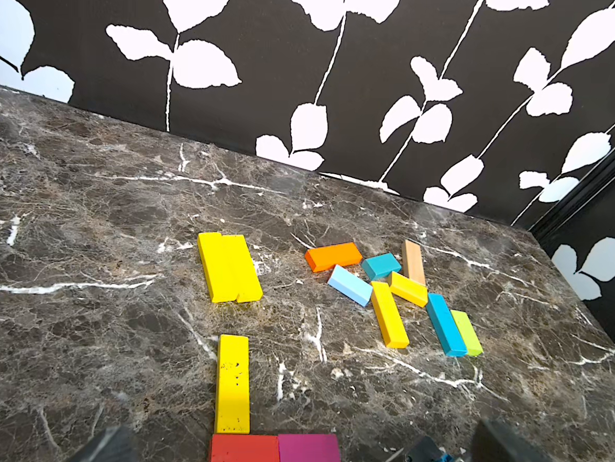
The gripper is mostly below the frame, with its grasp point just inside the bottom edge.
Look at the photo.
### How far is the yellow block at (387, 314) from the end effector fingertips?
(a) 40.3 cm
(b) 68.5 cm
a

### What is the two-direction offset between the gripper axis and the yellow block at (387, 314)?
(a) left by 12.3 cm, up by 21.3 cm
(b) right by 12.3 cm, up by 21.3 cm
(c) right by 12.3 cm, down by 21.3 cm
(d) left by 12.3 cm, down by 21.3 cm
c

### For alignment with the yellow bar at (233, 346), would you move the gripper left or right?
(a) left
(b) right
a

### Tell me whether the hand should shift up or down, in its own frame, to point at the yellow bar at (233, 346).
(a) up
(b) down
b

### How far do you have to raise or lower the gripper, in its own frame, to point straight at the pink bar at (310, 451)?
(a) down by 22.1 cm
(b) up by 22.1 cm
a

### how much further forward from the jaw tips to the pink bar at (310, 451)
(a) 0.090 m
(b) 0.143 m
b

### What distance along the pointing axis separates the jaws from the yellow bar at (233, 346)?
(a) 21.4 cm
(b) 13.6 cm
a

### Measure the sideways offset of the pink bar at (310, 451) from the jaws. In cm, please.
Right by 1.3 cm

